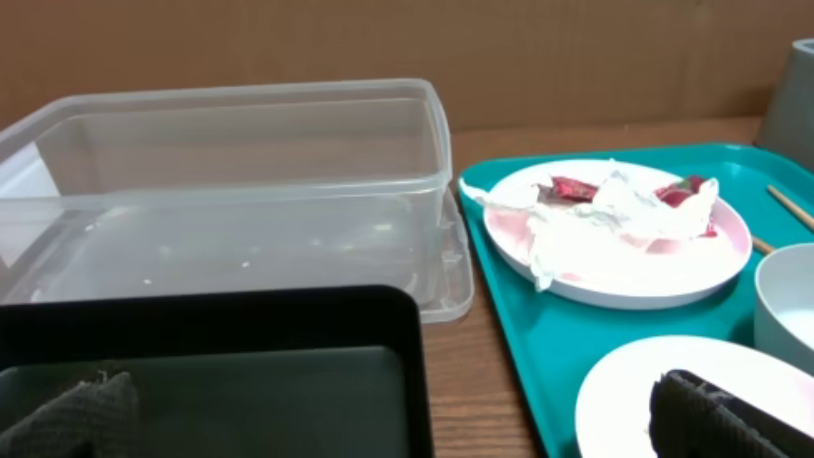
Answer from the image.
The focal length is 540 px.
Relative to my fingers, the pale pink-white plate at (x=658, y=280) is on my right.
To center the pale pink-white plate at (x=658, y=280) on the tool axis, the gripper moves 17.7 centimeters right and 13.6 centimeters down.
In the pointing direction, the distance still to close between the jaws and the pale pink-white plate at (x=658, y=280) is 23.3 centimeters.
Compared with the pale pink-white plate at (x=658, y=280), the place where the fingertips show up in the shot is lower.
